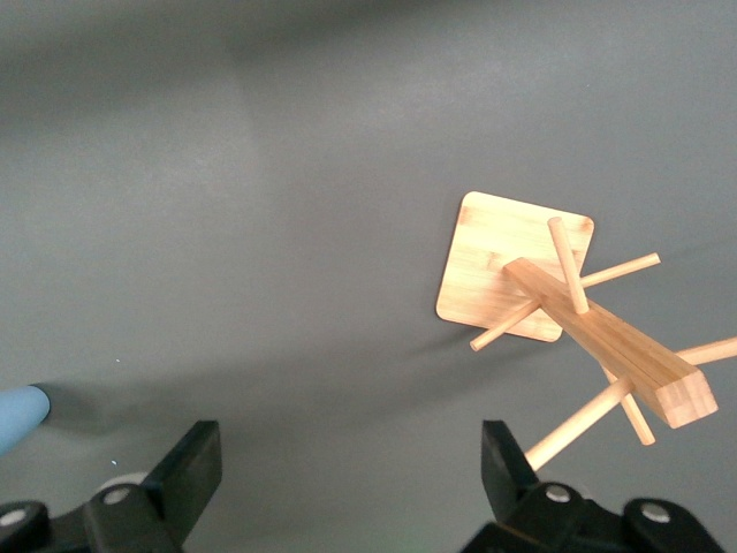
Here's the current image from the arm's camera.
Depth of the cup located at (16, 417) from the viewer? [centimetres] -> 55.9 cm.
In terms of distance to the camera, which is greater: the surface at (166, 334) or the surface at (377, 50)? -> The surface at (166, 334).
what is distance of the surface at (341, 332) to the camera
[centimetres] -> 58.0 cm.
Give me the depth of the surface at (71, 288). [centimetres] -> 58.2 cm.
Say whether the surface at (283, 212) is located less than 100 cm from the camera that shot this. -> Yep.
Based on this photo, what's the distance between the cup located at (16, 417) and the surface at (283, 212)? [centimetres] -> 42.8 cm.
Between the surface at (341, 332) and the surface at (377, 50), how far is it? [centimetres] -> 34.2 cm.
